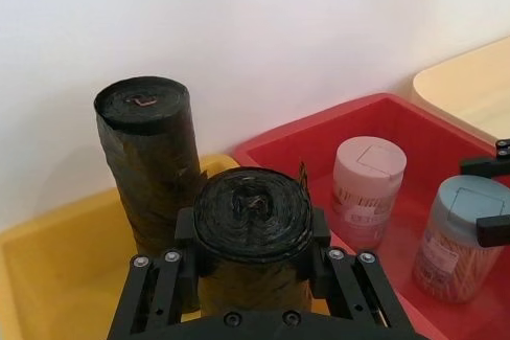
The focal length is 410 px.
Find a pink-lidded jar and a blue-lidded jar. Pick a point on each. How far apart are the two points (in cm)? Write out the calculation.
Pink-lidded jar: pixel (369, 168), depth ≈ 29.5 cm
Blue-lidded jar: pixel (453, 266), depth ≈ 28.2 cm
Gap across the image ≈ 8.7 cm
Depth gap = 29.5 − 28.2 = 1.3 cm
Straight-line distance = √(gap across the image² + depth gap²) = √(8.7² + 1.3²) = 8.8 cm
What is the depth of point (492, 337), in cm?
28.0
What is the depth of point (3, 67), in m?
0.212
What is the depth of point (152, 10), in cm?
24.2
